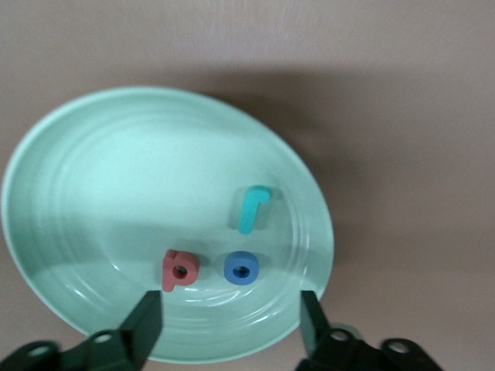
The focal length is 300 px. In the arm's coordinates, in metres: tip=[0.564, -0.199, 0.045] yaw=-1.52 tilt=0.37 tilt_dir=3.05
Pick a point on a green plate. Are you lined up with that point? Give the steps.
Green plate: at (93, 170)
Where the gripper would land: (238, 249)
Gap right in the image ≈ -0.086 m
Gap up in the image ≈ 0.059 m
Image right, in the arm's axes = (cos(yaw), sin(yaw)) = (cos(-1.52), sin(-1.52)) = (0.051, -0.999)
Image up, in the arm's axes = (-sin(yaw), cos(yaw)) = (0.999, 0.051)
Move = gap right × image right + gap up × image up = -0.086 × (0.051, -0.999) + 0.059 × (0.999, 0.051) = (0.055, 0.089) m
Target = tip + move = (0.564, -0.199) + (0.055, 0.089) = (0.619, -0.110) m
Length of the move = √(0.055² + 0.089²) = 0.105 m
Lined up (within 0.02 m)? 0.105 ≥ 0.02, so no
